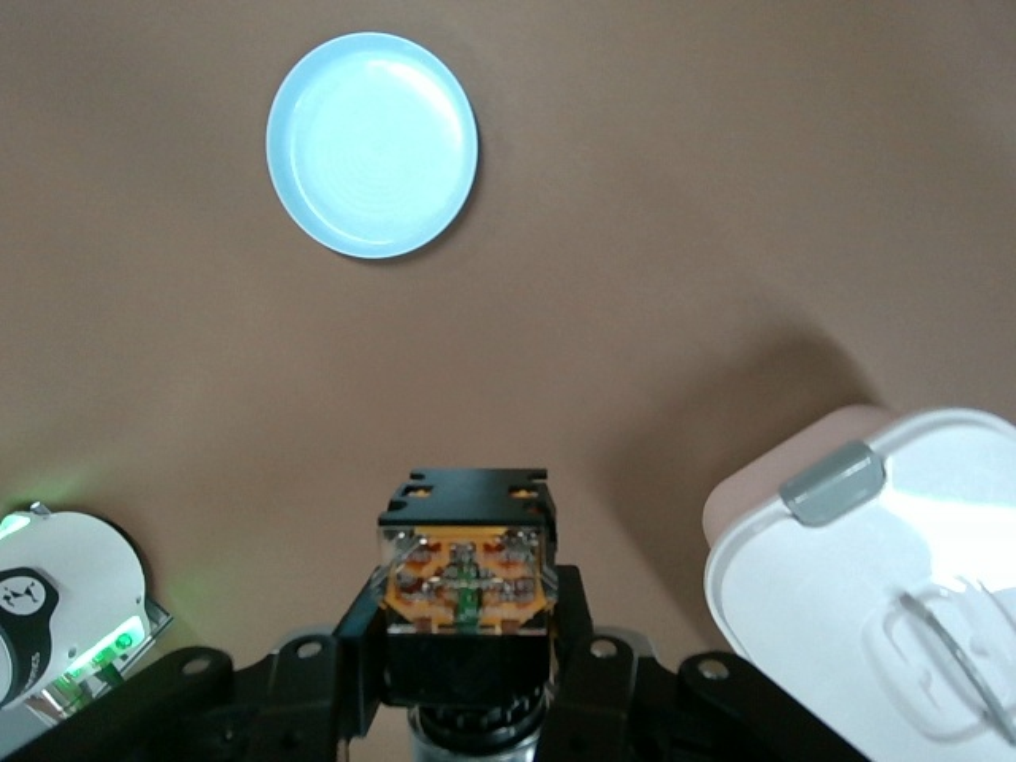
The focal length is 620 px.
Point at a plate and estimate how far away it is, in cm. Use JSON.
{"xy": [372, 146], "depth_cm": 54.3}
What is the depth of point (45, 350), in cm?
60.9
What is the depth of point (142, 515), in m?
0.63
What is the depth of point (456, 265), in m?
0.56
